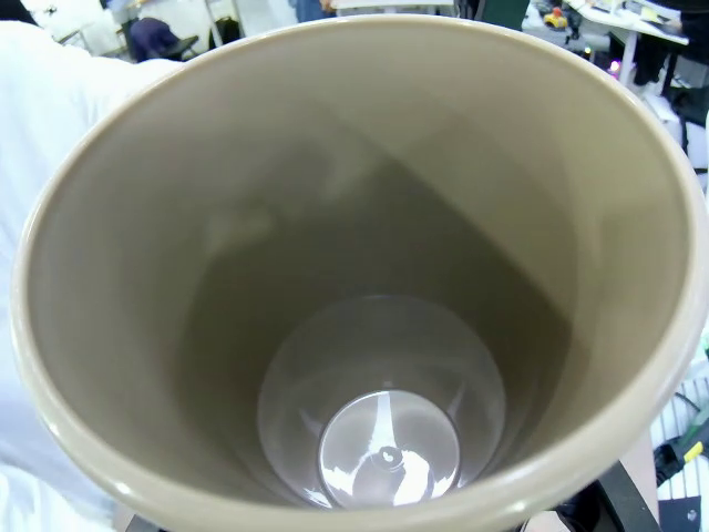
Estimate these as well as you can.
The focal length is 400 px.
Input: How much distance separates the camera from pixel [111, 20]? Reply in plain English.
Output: 13 feet from the camera.
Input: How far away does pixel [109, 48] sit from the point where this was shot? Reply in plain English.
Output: Pixel [109, 48] sits about 14 feet away.
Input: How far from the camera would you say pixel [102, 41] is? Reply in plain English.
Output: About 14 feet from the camera.
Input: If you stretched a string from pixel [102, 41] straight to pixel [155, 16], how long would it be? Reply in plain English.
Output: About 7 feet apart.
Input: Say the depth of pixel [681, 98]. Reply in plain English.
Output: 4 feet.
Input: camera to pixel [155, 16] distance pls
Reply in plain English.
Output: It's 10 feet away.
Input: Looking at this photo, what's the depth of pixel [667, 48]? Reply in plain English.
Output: Somewhere near 5 feet.
